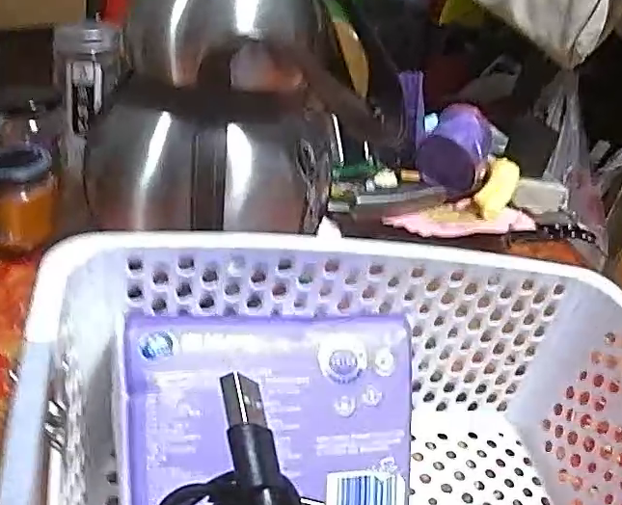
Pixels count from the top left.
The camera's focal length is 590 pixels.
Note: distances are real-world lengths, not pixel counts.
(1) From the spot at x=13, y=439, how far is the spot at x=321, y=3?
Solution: My estimate is 29.0 centimetres.
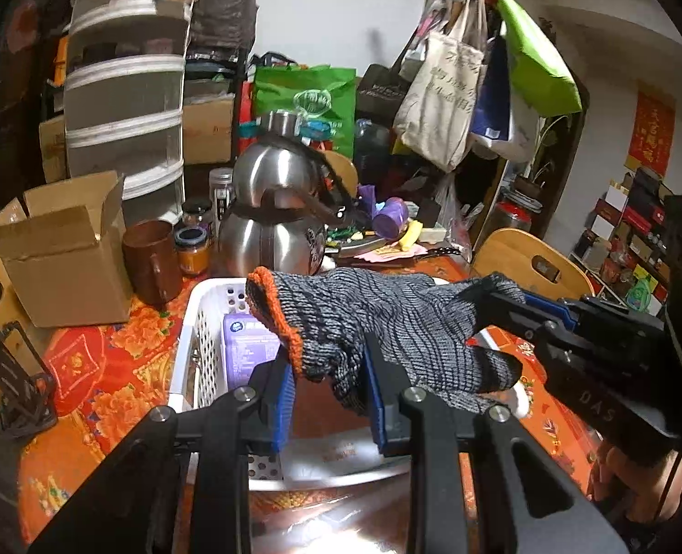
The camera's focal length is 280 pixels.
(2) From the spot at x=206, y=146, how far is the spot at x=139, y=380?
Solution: My estimate is 70.7 centimetres.
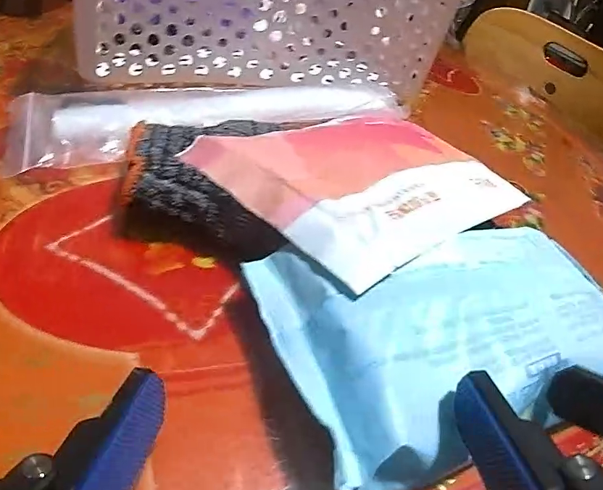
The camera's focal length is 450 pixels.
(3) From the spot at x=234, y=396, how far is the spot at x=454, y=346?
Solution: My estimate is 7.0 centimetres.
